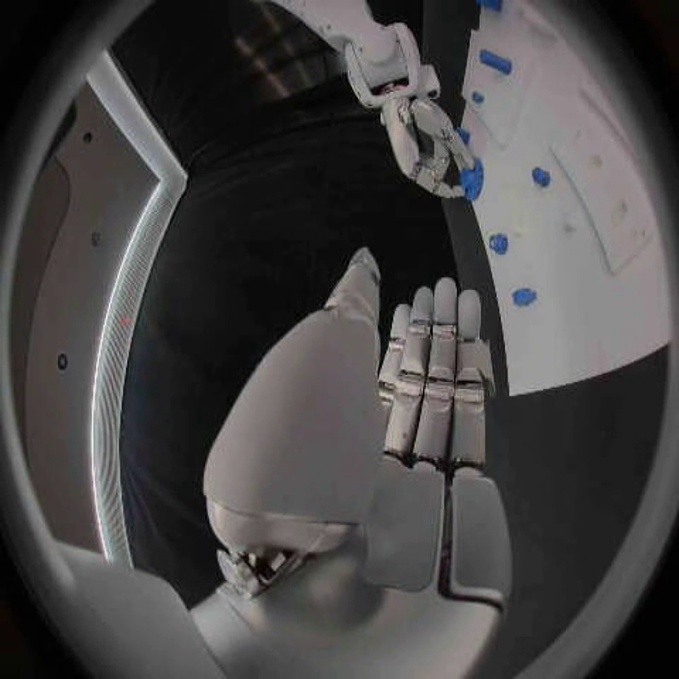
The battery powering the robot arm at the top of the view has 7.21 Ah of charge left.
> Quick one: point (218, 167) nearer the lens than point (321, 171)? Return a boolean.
false
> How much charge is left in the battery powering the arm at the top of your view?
The battery powering that arm has 7.21 Ah of charge left.
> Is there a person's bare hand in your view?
No, there is no bare human hand in view.
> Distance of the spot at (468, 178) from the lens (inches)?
9.4 in
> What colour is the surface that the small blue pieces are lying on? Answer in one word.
White
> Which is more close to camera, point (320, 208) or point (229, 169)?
point (320, 208)
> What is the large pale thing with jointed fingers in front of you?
A robotic hand
